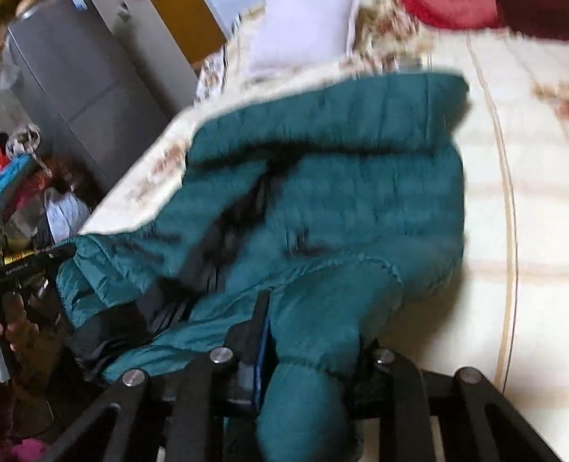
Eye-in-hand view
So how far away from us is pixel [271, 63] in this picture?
88.6 cm
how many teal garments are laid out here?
There is one teal garment.
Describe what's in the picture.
A dark gripper at the bottom is pinching teal fabric with black areas, which lies over a light patterned cover with a pale pillow-like item and something red behind it.
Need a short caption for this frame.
A gripper holds part of a teal garment spread out on a pale bed-like surface.
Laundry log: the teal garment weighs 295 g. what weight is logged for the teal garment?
295 g
